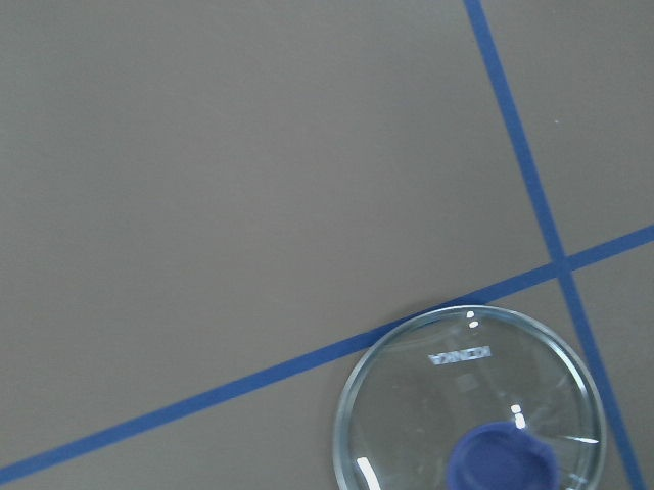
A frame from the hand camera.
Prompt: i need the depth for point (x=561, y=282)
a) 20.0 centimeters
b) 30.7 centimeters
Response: b) 30.7 centimeters

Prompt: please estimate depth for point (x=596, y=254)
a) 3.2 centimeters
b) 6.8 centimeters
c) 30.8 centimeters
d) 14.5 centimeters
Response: c) 30.8 centimeters

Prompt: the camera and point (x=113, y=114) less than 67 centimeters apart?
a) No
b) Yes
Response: b) Yes

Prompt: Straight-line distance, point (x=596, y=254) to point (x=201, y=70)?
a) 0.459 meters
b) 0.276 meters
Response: b) 0.276 meters

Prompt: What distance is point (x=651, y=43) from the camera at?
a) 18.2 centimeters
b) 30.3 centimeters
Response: b) 30.3 centimeters

